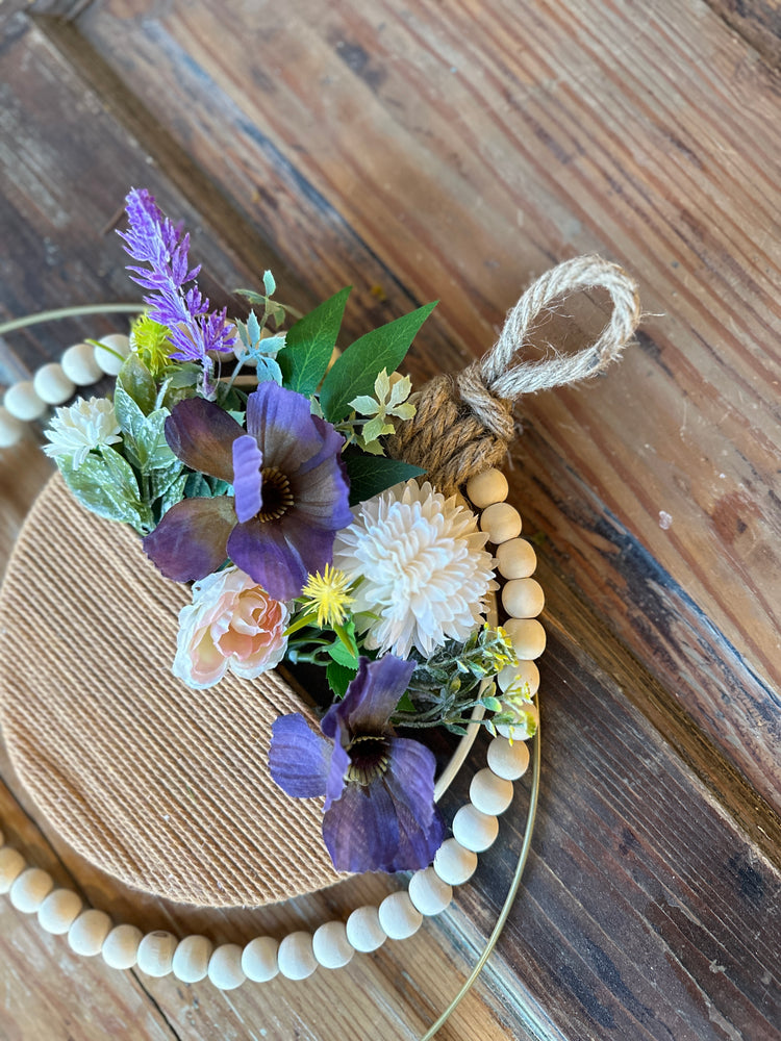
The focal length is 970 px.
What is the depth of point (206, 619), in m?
0.38
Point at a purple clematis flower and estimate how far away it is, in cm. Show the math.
Location: (262, 489)
Endpoints: (204, 577), (298, 394)
Size in pixels = sqrt((298 - 204)**2 + (577 - 394)**2) = 206 px
True size ~ 8.3 cm
Distance from the camera = focal length * true size / size in pixels = 970 * 8.3 / 206 = 39.1 cm
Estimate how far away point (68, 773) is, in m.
0.51
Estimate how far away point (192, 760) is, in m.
0.49
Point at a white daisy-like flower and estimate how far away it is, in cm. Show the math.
Location: (414, 569)
Endpoints: (398, 486), (431, 653)
Size in pixels = sqrt((431 - 398)**2 + (653 - 486)**2) = 170 px
True size ~ 6.9 cm
Distance from the camera = focal length * true size / size in pixels = 970 * 6.9 / 170 = 39.4 cm
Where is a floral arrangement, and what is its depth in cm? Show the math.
Location: (300, 539)
Endpoints: (128, 196), (441, 841)
Size in pixels = sqrt((441 - 128)**2 + (841 - 196)**2) = 717 px
True size ~ 29.8 cm
Distance from the camera = focal length * true size / size in pixels = 970 * 29.8 / 717 = 40.3 cm
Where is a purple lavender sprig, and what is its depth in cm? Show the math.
Location: (173, 282)
Endpoints: (129, 193), (208, 380)
Size in pixels = sqrt((208 - 129)**2 + (380 - 193)**2) = 203 px
True size ~ 8.5 cm
Distance from the camera = focal length * true size / size in pixels = 970 * 8.5 / 203 = 40.6 cm
